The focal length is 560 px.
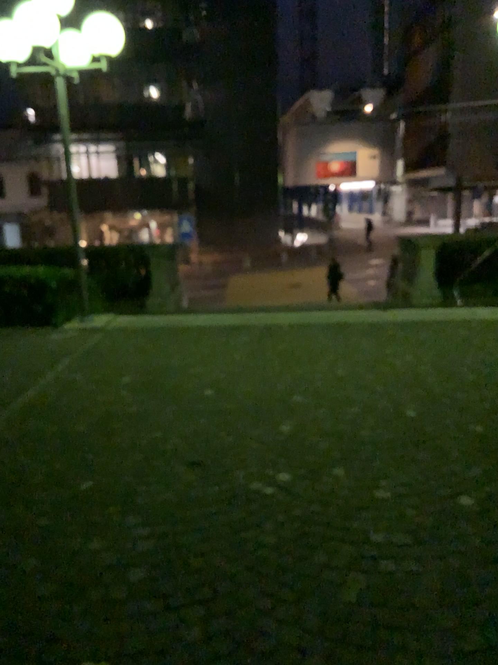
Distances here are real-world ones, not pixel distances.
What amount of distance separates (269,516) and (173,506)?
1.67 ft

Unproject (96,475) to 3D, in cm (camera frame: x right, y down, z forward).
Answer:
(-89, 88, 329)

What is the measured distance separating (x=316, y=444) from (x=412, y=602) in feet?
4.97

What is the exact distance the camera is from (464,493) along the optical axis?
2963 mm

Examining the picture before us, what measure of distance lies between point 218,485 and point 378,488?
88cm

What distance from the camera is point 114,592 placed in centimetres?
229

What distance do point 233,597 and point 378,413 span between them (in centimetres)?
221

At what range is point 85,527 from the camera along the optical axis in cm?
276

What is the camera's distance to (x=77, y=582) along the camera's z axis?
7.76ft

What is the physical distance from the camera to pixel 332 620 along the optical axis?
2080mm

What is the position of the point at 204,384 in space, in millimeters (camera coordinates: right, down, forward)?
(-377, 519, 4941)

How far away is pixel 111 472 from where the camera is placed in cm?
331

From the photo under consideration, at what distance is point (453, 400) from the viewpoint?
14.3 ft

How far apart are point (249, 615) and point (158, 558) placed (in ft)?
1.81

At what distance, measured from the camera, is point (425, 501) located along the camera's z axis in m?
2.90

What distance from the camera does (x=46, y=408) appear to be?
14.5ft

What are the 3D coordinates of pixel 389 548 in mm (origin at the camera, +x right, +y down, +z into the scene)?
(630, 994, 2514)
